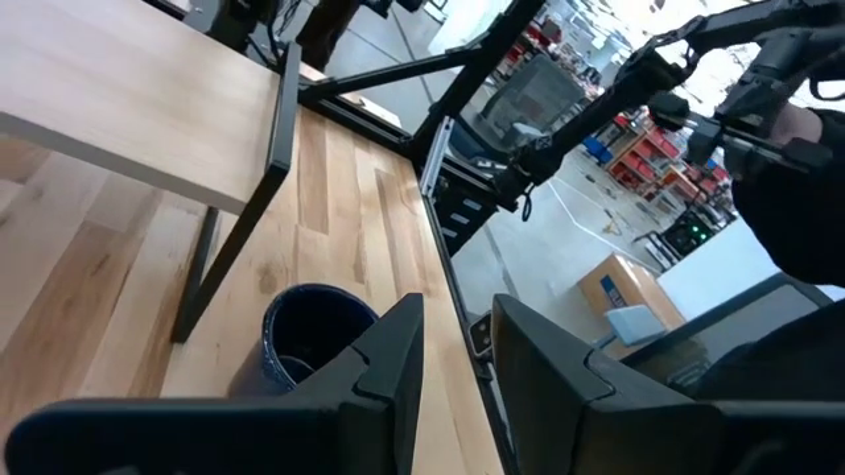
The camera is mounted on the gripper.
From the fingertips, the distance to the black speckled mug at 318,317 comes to 24.7 centimetres.
